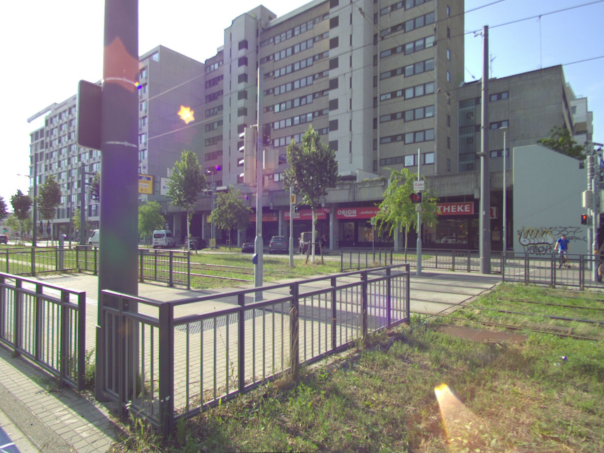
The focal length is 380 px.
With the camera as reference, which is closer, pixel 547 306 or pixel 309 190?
pixel 547 306

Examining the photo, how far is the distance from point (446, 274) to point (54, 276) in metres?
14.0

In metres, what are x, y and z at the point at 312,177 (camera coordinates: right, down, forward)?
(0.47, -2.36, 18.75)

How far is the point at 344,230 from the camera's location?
4607cm

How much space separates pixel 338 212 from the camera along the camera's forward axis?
40.1 m

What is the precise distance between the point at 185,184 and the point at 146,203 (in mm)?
29490

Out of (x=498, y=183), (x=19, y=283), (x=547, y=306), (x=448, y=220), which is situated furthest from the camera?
(x=448, y=220)

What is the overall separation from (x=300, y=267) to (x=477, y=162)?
4162 centimetres

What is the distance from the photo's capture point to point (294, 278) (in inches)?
496

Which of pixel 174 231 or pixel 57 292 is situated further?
pixel 174 231

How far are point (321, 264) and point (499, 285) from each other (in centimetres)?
876

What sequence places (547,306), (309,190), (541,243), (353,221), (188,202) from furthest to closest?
(353,221) → (541,243) → (188,202) → (309,190) → (547,306)

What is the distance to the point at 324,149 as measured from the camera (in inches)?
715

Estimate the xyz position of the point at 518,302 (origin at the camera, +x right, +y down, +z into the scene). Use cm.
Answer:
(469, 162, 857)

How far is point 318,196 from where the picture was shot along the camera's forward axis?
1866 cm

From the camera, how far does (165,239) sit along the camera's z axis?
4741 centimetres

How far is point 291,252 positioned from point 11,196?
108 ft

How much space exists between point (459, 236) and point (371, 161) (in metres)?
16.8

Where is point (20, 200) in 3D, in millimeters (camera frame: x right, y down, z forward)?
(-32231, -2897, 40967)

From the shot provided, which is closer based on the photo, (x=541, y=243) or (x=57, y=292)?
(x=57, y=292)

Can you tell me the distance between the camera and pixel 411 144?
4752cm

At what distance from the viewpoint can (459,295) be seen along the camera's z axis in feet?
30.0

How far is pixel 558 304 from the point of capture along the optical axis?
8.36 m
